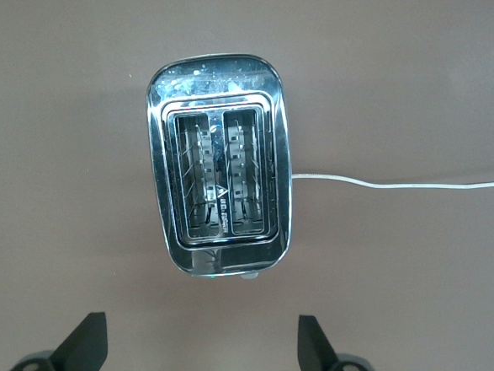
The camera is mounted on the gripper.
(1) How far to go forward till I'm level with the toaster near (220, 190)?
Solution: 22.2 centimeters
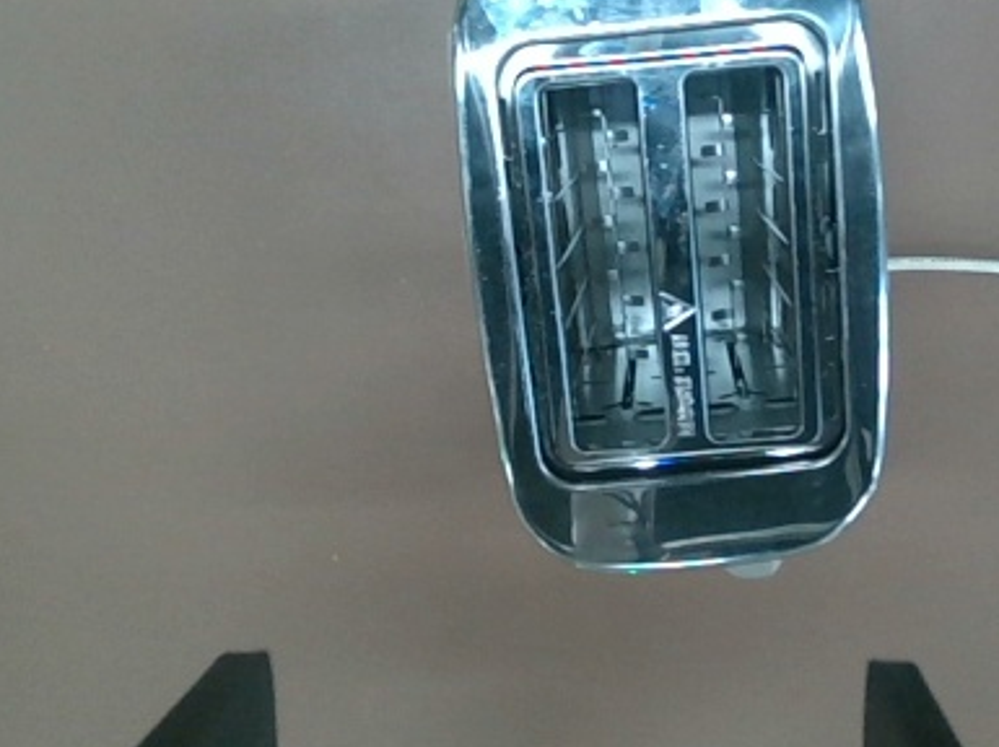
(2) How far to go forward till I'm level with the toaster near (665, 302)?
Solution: 22.8 centimeters
